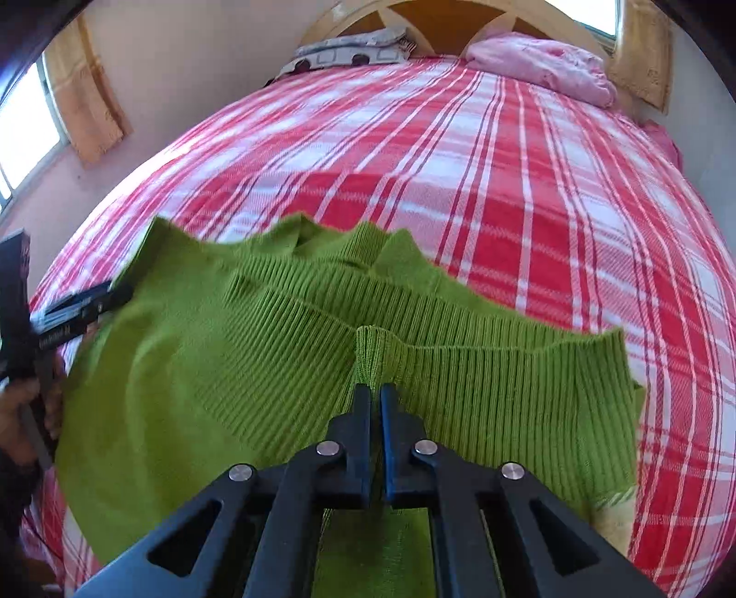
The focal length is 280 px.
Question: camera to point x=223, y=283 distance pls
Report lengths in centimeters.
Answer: 17.4 centimeters

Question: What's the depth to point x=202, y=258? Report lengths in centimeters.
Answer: 18.9 centimeters

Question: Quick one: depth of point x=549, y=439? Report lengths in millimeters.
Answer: 103 millimeters

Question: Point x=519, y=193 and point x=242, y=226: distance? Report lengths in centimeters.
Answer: 24.7 centimeters

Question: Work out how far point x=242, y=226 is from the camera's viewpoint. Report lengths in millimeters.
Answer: 222 millimeters

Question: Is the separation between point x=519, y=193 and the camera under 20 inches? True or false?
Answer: true

